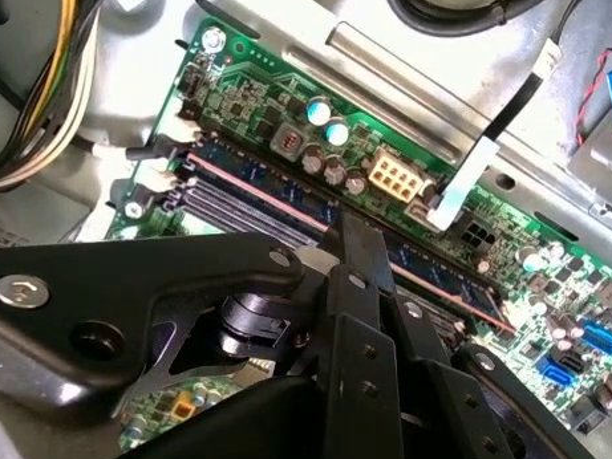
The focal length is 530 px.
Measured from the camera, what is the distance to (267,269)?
4.14 inches

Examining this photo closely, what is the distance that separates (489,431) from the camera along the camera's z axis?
3.19 inches

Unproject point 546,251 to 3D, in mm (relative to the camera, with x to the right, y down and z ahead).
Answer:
(102, 9, 217)

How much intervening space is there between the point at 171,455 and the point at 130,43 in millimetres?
171

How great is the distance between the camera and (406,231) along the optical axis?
0.698 feet

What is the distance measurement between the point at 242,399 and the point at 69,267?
0.032 metres

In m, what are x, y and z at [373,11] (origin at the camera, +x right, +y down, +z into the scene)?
(0.025, -0.079, 0.195)

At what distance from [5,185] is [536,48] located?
0.202m

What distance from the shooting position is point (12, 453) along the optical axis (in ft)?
0.200

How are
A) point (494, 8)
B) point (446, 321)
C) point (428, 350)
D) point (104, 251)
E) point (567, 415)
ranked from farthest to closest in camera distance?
point (567, 415), point (446, 321), point (494, 8), point (428, 350), point (104, 251)

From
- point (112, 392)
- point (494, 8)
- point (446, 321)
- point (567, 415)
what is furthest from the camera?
point (567, 415)

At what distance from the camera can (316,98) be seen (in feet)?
0.622

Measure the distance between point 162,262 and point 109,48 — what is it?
0.449ft

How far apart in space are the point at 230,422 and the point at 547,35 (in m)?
0.184

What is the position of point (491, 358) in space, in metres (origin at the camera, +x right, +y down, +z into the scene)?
(0.043, 0.030, 0.118)

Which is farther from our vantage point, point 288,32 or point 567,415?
point 567,415

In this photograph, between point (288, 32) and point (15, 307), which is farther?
point (288, 32)

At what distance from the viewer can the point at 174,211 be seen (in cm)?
21.1

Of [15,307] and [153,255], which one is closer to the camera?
[15,307]

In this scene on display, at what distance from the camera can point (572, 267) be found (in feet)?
0.722

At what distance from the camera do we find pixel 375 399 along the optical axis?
0.255 ft

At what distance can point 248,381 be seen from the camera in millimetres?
246

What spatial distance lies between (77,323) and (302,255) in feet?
0.222
